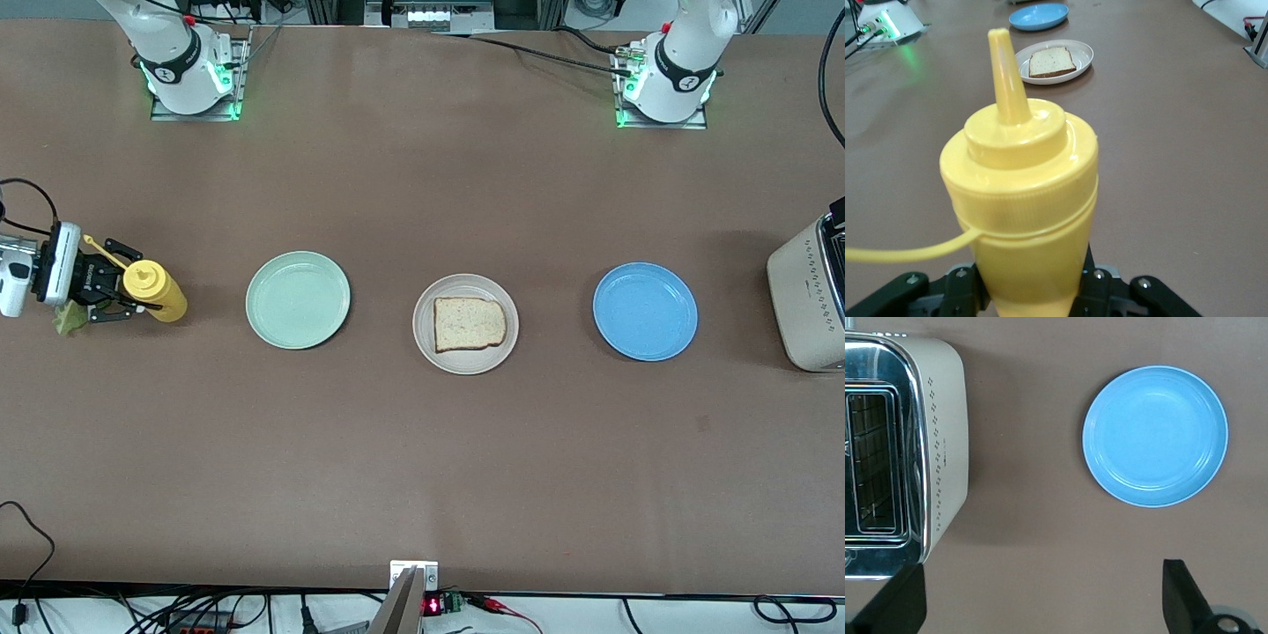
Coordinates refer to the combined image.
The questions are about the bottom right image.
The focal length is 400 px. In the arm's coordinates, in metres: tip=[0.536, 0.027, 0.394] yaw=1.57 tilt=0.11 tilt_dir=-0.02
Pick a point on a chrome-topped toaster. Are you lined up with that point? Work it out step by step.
Chrome-topped toaster: at (867, 451)
Spot straight below the gripper: (1065, 407)
Offset right in the picture ≈ -0.199 m
Offset up in the picture ≈ -0.015 m
Picture right, in the arm's axes = (cos(yaw), sin(yaw)) = (cos(1.57), sin(1.57)) = (0.001, 1.000)
Picture up, in the arm's axes = (-sin(yaw), cos(yaw)) = (-1.000, 0.001)
Move = offset right × picture right + offset up × picture up = -0.199 × (0.001, 1.000) + (-0.015) × (-1.000, 0.001) = (0.015, -0.199) m
New position = tip + move = (0.536, 0.027) + (0.015, -0.199) = (0.551, -0.172) m
Distance to move = √(0.015² + (-0.199)²) = 0.200 m
Lined up (within 0.02 m)? 0.200 ≥ 0.02, so no
